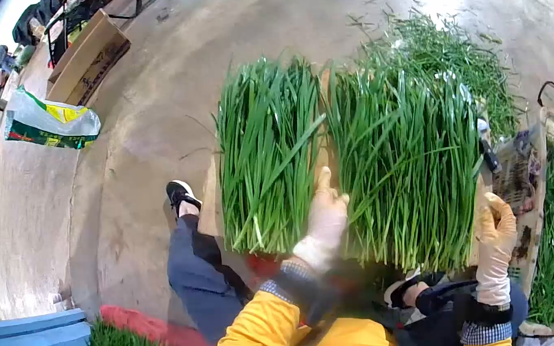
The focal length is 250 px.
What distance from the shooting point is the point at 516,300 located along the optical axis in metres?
0.340

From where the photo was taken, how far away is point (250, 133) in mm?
493

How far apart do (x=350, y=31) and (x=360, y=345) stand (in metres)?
1.181

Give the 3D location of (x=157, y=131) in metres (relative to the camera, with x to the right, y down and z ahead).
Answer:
(-0.575, -0.199, 1.086)

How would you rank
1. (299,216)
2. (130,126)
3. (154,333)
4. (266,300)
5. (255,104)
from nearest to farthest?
(266,300)
(299,216)
(255,104)
(154,333)
(130,126)

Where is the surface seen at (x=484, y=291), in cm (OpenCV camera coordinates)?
(29.3, 17.2, 24.1)

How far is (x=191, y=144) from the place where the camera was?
1.015m

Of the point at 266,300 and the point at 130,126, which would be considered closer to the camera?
the point at 266,300

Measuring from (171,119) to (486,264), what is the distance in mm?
1213

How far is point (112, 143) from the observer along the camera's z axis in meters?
1.133

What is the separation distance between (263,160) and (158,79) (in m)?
1.053

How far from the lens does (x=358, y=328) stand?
32.4 cm

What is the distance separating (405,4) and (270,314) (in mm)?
1504

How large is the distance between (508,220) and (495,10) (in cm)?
173.9

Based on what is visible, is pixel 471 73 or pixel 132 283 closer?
pixel 471 73

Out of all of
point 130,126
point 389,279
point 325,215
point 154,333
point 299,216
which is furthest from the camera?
point 130,126

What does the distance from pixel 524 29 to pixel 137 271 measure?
8.712ft

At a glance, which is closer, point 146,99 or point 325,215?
point 325,215

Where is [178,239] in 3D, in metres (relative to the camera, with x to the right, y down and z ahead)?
(-0.261, 0.161, 0.600)

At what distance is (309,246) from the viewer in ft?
1.147

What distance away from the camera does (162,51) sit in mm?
1236

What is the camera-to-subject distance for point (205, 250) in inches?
23.06

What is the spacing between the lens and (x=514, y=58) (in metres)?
0.833
